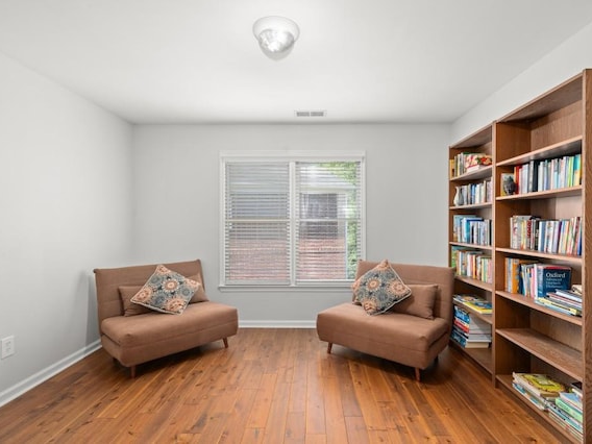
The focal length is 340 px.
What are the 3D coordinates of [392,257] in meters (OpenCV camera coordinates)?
(1.17, 0.44, 4.07)

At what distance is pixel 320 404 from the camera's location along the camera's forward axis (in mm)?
2387

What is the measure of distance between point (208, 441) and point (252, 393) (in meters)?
0.57

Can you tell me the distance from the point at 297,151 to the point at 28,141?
252 cm

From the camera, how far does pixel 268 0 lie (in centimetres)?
183

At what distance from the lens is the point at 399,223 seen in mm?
4073

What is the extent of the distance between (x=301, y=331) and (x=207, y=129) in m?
2.68

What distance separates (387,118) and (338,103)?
76cm

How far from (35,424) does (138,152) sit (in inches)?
115

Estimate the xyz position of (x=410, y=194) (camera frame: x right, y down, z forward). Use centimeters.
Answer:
(139, -33, 406)

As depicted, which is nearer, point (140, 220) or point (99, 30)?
point (99, 30)

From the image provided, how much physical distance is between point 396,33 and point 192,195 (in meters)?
2.94

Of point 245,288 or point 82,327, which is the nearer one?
point 82,327

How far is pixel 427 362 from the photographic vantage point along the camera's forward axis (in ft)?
8.76

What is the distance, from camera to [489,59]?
8.04 ft

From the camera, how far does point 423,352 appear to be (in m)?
2.64

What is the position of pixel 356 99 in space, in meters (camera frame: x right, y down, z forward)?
(0.59, -1.19, 3.26)

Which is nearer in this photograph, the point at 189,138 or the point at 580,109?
the point at 580,109

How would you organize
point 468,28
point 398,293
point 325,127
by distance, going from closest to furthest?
point 468,28 → point 398,293 → point 325,127

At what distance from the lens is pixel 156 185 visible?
13.8 ft

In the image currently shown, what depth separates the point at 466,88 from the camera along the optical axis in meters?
2.97

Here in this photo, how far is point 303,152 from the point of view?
410 centimetres

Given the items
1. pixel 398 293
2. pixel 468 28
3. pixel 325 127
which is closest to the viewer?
pixel 468 28
